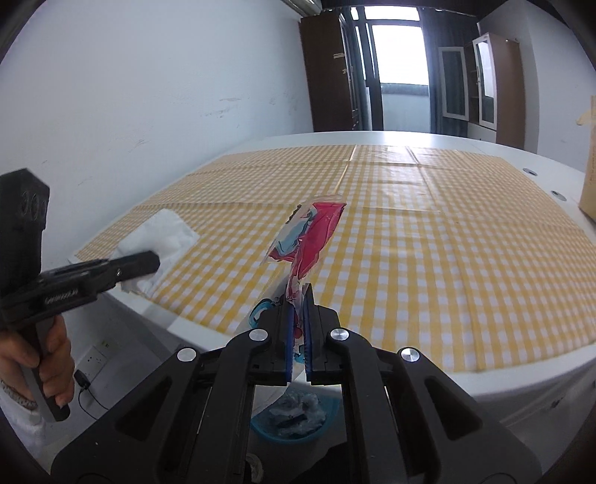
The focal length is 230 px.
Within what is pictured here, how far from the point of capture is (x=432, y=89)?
7.288 feet

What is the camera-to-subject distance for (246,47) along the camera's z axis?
3.474 feet

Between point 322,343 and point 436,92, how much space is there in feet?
11.33

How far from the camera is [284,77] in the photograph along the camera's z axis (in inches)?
62.47

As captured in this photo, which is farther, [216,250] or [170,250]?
[216,250]

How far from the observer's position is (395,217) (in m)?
0.32

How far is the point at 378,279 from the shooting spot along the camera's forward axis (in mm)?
226

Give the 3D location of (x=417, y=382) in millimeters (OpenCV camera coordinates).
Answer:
(35, 42, 49)

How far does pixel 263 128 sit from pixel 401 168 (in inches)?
46.00

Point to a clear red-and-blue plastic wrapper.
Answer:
(309, 235)

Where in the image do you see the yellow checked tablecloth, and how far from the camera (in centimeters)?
(428, 261), 23.1 centimeters

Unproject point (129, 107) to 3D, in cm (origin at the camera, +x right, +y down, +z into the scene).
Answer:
(-58.7, -45.3, 54.4)

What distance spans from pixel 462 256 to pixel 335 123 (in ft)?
7.83

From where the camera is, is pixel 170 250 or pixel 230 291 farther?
pixel 230 291

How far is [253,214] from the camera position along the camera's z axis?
0.40 metres

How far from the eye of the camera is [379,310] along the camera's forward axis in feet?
0.63

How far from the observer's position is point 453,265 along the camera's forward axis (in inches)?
8.52

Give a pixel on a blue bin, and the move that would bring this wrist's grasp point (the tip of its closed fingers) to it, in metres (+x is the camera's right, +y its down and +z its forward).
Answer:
(291, 421), offset (-0.018, 0.565, 0.436)

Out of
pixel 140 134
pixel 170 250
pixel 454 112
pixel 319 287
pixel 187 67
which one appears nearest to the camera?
pixel 170 250

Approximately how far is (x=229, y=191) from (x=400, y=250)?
41.9 centimetres
